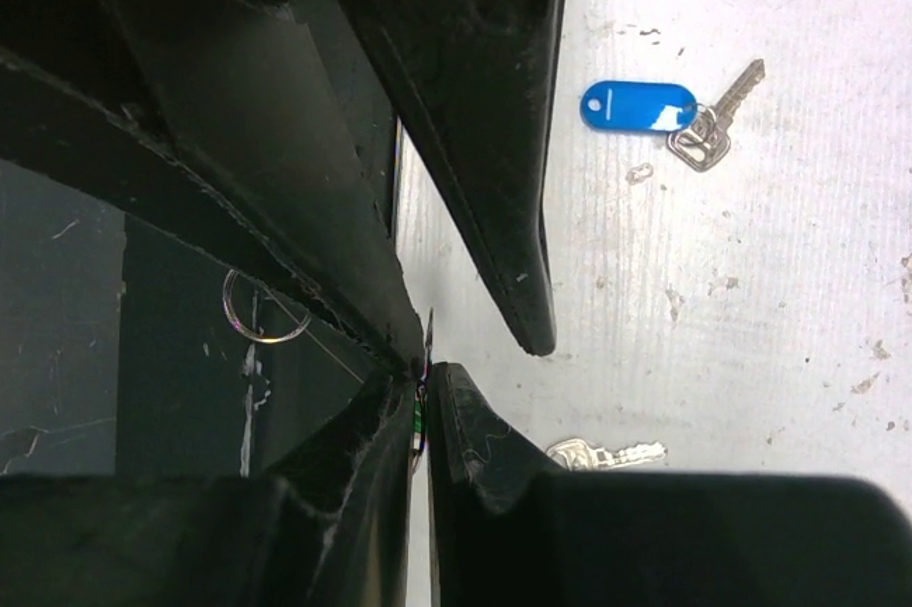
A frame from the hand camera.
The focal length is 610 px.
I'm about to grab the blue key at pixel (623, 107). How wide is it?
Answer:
My estimate is 2.1 centimeters.
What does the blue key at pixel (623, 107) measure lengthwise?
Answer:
Maybe 4.9 centimeters.
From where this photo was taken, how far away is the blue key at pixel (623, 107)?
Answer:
It's about 26.7 centimeters away.
